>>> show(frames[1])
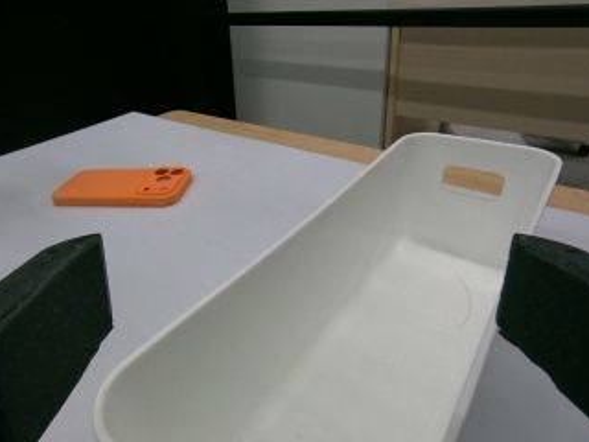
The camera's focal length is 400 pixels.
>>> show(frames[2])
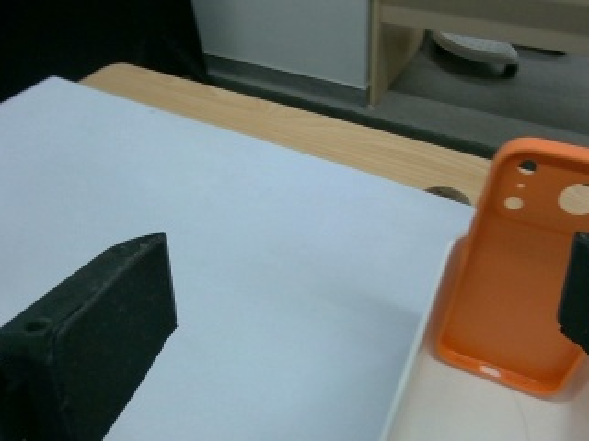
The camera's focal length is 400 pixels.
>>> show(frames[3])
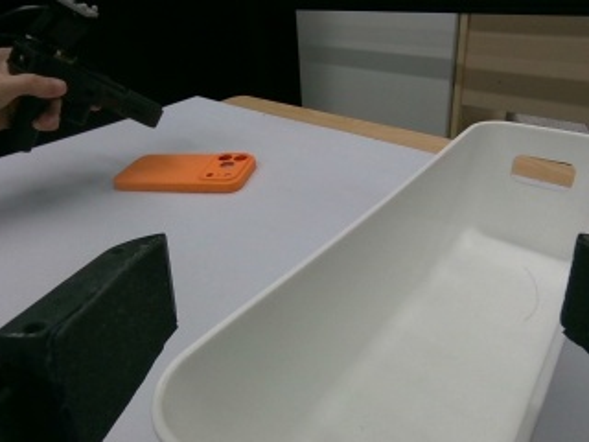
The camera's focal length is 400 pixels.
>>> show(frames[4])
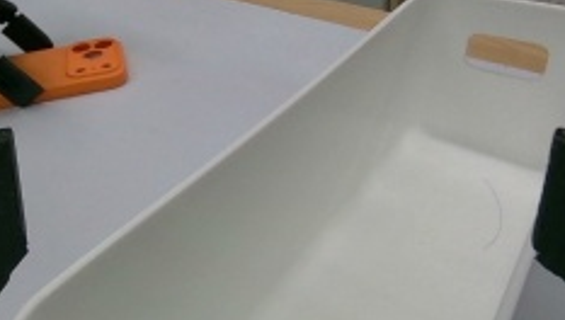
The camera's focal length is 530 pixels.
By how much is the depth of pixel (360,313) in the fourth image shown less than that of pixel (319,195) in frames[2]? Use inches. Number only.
5.1

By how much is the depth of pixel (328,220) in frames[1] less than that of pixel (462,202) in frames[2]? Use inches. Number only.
5.7

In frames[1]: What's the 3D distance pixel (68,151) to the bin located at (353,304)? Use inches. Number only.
20.1

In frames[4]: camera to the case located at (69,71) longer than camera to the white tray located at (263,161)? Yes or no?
Yes

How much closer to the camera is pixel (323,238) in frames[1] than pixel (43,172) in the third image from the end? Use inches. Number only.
8.3

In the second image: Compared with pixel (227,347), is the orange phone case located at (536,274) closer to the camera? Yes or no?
Yes

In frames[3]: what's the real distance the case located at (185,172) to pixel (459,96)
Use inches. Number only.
51.5

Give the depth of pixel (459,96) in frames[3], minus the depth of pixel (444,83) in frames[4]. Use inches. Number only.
44.7

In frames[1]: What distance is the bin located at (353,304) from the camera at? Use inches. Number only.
10.9

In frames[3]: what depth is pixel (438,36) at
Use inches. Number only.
54.0

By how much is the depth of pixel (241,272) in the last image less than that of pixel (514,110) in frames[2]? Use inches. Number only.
48.4

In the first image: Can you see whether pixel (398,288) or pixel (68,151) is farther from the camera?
pixel (68,151)

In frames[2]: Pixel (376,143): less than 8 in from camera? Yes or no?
No

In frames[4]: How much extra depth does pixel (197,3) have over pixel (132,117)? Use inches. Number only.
6.9

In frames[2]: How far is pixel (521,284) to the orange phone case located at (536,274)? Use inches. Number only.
0.4

